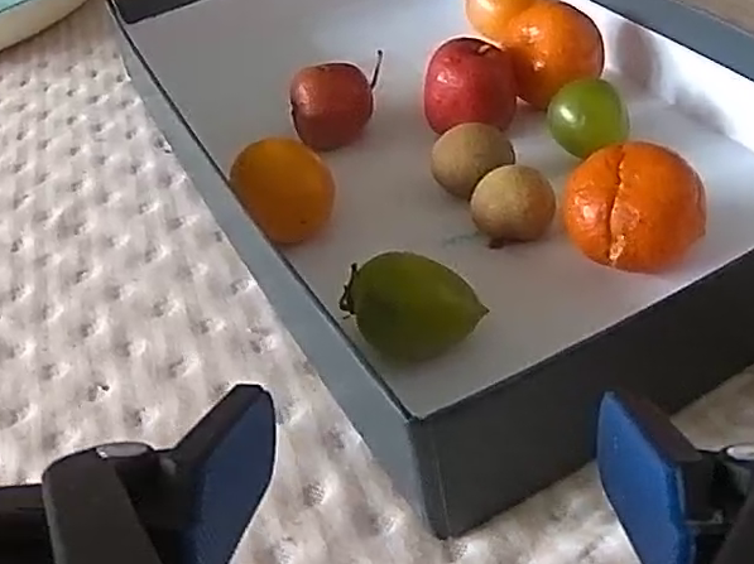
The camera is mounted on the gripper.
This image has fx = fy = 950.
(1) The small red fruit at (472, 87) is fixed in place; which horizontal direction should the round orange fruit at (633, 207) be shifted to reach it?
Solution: left
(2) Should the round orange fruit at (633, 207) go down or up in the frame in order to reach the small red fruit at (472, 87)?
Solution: up
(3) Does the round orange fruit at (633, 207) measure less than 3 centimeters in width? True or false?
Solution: False.
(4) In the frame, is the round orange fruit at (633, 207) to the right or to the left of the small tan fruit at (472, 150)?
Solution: right
